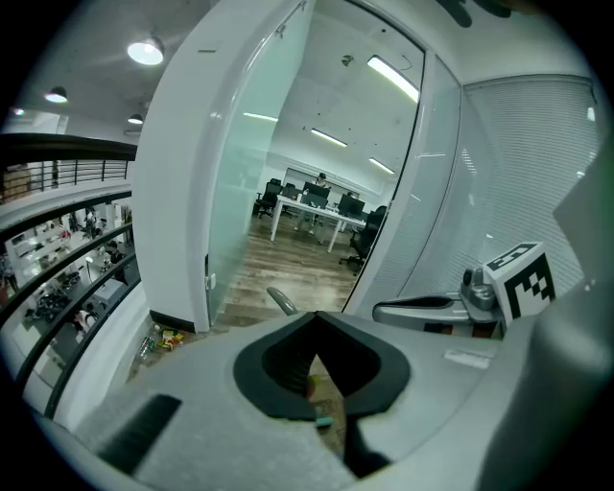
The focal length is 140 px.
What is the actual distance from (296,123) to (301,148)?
0.863 meters

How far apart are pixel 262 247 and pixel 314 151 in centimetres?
391.8

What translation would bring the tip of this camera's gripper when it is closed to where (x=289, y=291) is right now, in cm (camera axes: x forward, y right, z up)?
(132.7, -23.6, -43.9)

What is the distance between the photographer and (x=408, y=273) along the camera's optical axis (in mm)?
991

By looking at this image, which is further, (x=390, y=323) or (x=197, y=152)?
(x=197, y=152)

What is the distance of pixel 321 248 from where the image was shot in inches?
119.71

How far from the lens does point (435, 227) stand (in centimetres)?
86.8

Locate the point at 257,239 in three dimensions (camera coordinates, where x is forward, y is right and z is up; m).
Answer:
(2.475, -0.954, 0.072)

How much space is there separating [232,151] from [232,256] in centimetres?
78.9

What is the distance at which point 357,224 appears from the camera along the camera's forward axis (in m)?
2.801

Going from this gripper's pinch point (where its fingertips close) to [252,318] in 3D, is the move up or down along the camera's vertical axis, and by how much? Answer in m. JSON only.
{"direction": "down", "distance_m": 0.514}

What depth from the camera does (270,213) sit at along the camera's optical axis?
430.8 cm

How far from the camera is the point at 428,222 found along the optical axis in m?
0.847

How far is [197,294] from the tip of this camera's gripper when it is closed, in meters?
0.814

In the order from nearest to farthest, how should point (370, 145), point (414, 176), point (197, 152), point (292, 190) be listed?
point (197, 152) → point (414, 176) → point (292, 190) → point (370, 145)

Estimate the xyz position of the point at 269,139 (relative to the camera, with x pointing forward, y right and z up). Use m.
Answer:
(1.171, -0.401, 0.986)

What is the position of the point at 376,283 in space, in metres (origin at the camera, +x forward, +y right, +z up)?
(0.907, 0.438, -0.271)

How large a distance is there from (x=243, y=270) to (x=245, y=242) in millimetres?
317

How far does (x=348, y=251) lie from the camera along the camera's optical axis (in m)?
3.382

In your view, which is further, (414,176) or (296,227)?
(296,227)

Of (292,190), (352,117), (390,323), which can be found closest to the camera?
(390,323)

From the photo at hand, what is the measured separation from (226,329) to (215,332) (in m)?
0.079

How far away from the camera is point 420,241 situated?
89.4cm

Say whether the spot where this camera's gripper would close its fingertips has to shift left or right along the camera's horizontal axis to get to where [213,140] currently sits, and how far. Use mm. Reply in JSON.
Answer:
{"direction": "left", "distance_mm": 375}

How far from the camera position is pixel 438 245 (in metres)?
0.828

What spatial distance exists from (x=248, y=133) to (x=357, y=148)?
15.554ft

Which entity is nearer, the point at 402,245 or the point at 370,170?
the point at 402,245
